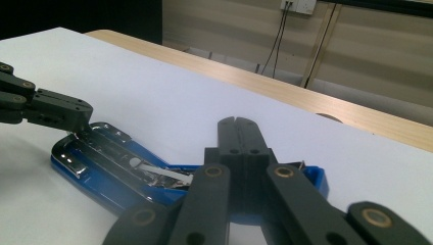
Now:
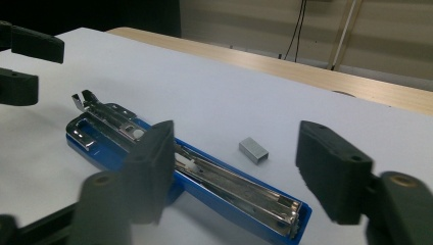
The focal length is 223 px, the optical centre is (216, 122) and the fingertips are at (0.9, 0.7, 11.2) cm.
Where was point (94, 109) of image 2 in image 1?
[87, 138]
